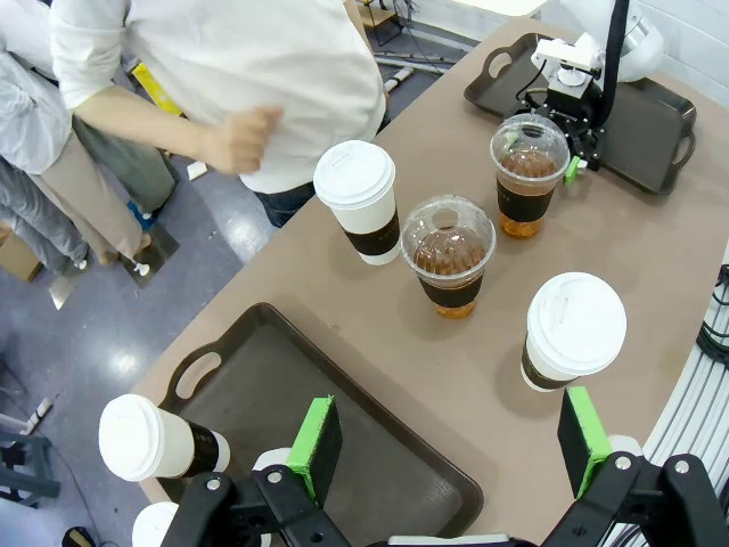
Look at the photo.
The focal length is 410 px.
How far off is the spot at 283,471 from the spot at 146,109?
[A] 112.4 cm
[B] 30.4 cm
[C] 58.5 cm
C
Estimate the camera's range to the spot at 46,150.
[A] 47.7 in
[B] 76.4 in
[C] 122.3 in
A
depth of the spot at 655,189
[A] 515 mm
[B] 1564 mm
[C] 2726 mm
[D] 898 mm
A
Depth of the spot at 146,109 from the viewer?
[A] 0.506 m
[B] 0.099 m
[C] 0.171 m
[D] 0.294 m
A
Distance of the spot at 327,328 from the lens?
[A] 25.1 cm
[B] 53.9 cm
B
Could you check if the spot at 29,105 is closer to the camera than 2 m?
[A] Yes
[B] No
A
